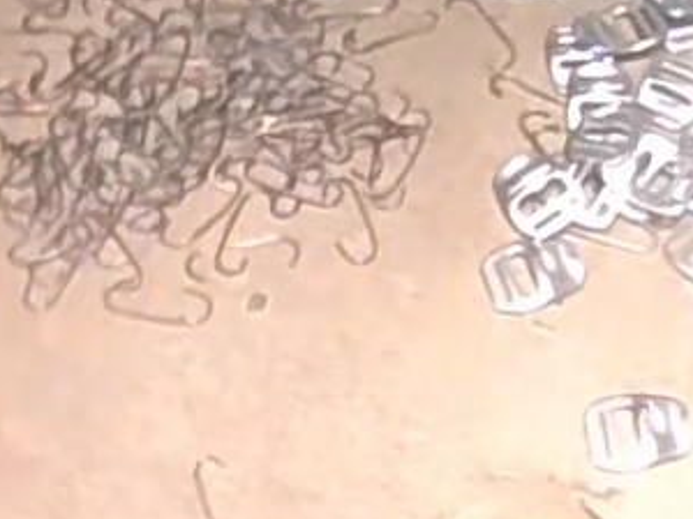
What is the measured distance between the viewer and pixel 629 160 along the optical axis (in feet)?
1.780

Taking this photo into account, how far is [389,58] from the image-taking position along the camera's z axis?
1.945 ft

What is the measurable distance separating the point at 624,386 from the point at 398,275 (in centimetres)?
10.0

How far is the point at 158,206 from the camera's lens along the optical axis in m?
0.557

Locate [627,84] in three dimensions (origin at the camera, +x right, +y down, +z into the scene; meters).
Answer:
(0.120, -0.075, 0.571)

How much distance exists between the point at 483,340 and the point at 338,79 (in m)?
0.141

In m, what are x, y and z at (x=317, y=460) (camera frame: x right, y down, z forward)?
(-0.010, 0.074, 0.492)

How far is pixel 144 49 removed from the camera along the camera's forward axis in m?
0.603

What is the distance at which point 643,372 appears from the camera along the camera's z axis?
502mm

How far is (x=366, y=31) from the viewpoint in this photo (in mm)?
601

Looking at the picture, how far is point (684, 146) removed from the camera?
0.543 meters

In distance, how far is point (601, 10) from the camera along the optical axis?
0.593m

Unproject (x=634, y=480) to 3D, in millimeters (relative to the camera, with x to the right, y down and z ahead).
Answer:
(105, 81, 477)

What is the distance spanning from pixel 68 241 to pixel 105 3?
0.409 feet

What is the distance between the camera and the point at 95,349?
524 millimetres

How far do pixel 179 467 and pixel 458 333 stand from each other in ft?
0.383
